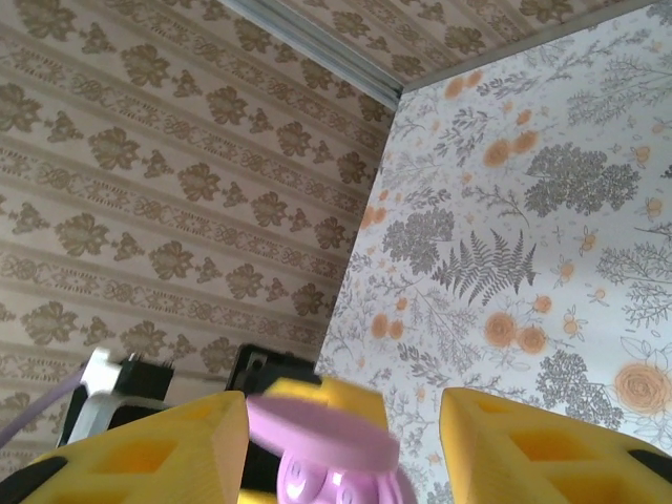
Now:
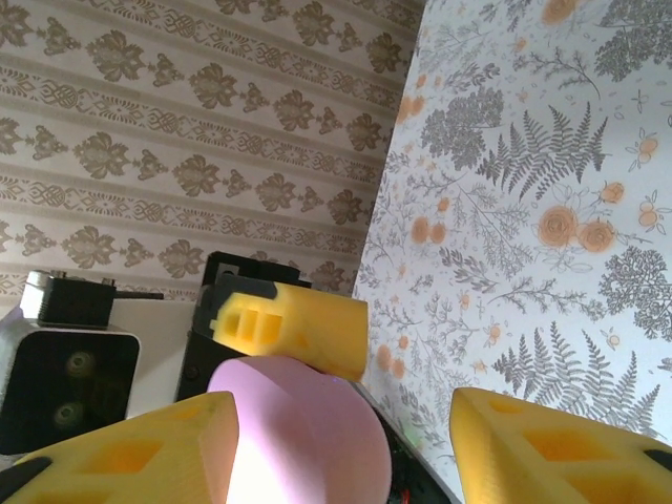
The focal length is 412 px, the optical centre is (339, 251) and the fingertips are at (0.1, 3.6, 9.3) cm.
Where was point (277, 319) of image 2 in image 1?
[323, 402]
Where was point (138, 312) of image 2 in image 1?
[185, 390]
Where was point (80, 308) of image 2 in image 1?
[148, 385]
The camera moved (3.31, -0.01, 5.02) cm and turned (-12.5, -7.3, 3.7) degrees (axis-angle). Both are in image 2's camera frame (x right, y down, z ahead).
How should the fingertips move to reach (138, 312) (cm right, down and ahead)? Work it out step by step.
Same point in image 1: (185, 390)
Lens distortion: small
With the camera's turn undone = (185, 390) rotated by (12.5, 7.3, -3.7) degrees = (254, 299)
Shift in x = 254 - 138 = 116 px
Pixels from centre = 254 - 339 = -85 px
Depth = (focal length * move right - pixels from centre * move ahead) / shift = (412 * 3.31 - (-85) * 5.02) / 116 = (1363.72 - (-426.7)) / 116 = 1790.42 / 116 = 15.4 cm
Right of the camera = (x - centre x) * depth / focal length = (138 - 339) * 15.4 / 412 = -7.5 cm
Down from the camera = (y - centre y) * depth / focal length = (312 - 251) * 15.4 / 412 = 2.3 cm
From the fingertips = (right, down, depth) - fingertips = (-7.5, 2.3, 15.4) - (0.1, 3.6, 9.3) = (-7.6, -1.3, 6.1) cm
Would closing now pinch that exact spot? no
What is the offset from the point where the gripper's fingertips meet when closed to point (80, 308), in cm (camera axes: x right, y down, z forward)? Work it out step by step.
Same point in image 1: (148, 385)
Lens distortion: small
With the camera's turn undone = (148, 385) rotated by (12.5, 7.3, -3.7) degrees = (221, 296)
Shift in x = 221 - 80 = 141 px
Pixels from centre = 221 - 339 = -118 px
Depth = (focal length * move right - pixels from centre * move ahead) / shift = (412 * 3.31 - (-118) * 5.02) / 141 = (1363.72 - (-592.36)) / 141 = 1956.08 / 141 = 13.9 cm
Right of the camera = (x - centre x) * depth / focal length = (80 - 339) * 13.9 / 412 = -8.7 cm
Down from the camera = (y - centre y) * depth / focal length = (308 - 251) * 13.9 / 412 = 1.9 cm
From the fingertips = (right, down, depth) - fingertips = (-8.7, 1.9, 13.9) - (0.1, 3.6, 9.3) = (-8.8, -1.7, 4.6) cm
Would closing now pinch that exact spot? no
